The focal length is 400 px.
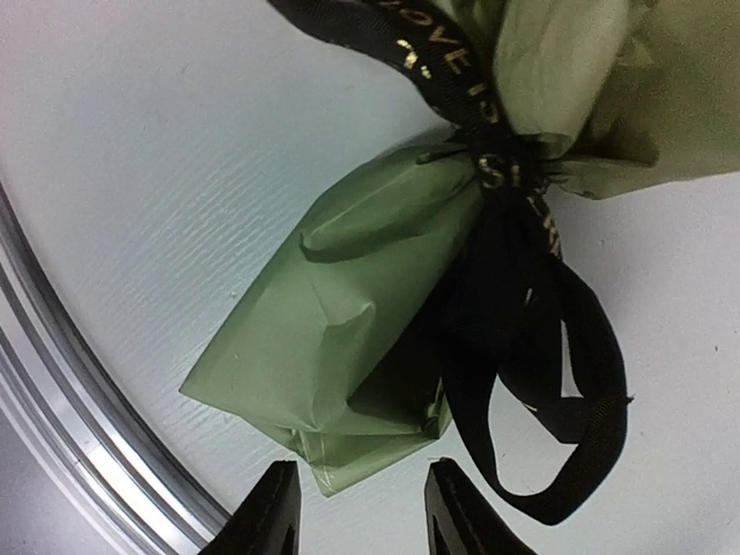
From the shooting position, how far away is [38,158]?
0.558ft

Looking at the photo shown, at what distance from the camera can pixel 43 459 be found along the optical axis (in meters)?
0.182

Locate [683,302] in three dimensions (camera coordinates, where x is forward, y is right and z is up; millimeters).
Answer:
(169, 177, -13)

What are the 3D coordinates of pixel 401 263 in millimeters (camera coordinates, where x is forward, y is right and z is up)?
(108, 11, 4)

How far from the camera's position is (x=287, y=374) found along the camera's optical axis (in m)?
0.121

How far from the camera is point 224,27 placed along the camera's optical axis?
159 mm

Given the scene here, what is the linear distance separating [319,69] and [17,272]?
7.95 inches

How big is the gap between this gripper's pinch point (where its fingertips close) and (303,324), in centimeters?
4.8

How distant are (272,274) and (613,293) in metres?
0.160

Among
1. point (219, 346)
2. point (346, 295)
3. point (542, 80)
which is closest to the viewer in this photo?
point (542, 80)

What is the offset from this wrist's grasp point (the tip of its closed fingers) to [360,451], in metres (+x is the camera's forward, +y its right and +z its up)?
(0.053, -0.003, -0.017)

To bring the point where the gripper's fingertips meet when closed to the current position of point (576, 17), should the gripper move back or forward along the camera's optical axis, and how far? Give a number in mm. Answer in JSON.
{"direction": "back", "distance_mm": 27}

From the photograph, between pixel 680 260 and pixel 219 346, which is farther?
pixel 680 260

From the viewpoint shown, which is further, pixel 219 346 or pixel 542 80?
pixel 219 346

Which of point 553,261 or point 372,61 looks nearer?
point 553,261

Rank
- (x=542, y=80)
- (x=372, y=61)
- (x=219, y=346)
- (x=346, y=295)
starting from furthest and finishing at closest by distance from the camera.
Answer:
(x=372, y=61), (x=219, y=346), (x=346, y=295), (x=542, y=80)

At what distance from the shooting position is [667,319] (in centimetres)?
17.1

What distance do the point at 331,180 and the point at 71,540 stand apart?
1.023 feet

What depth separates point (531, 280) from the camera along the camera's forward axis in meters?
0.107

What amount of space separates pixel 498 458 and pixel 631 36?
0.637 feet

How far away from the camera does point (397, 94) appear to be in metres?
0.162

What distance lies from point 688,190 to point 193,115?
10.11 inches

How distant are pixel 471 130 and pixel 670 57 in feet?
0.241

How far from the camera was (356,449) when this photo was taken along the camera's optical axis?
0.483 feet

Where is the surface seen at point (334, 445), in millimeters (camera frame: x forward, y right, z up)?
(150, -11, -67)

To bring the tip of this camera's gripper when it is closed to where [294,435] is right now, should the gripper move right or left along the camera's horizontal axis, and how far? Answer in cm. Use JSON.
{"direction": "left", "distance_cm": 3.2}

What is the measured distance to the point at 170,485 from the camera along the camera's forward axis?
185mm
